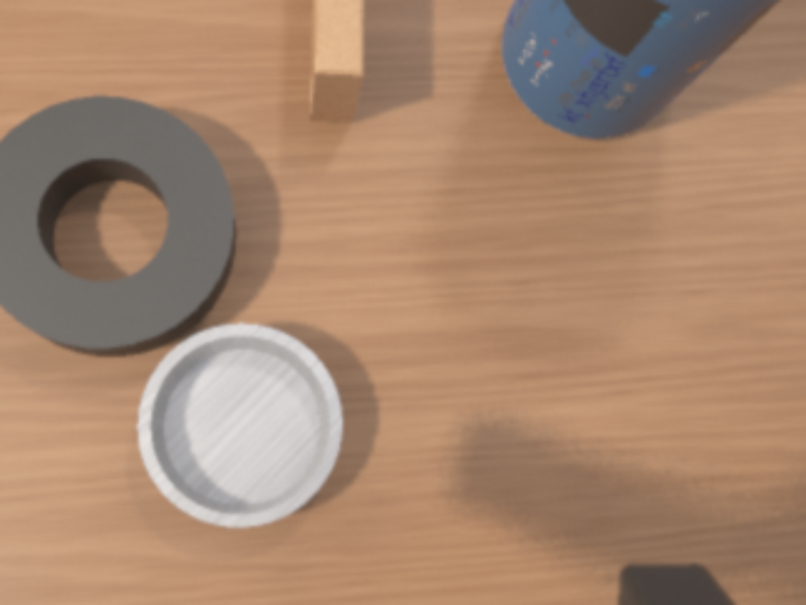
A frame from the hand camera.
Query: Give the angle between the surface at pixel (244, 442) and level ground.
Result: Around 0 deg.
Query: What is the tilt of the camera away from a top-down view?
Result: Around 13 deg.
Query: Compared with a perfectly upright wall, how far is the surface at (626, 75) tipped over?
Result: Around 0 deg.
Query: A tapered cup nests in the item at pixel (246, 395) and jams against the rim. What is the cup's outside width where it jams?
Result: Around 0.044 meters.
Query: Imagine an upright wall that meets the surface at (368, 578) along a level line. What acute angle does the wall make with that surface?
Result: Around 90 deg.
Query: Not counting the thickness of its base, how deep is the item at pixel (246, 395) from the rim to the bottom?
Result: Around 0.012 meters.
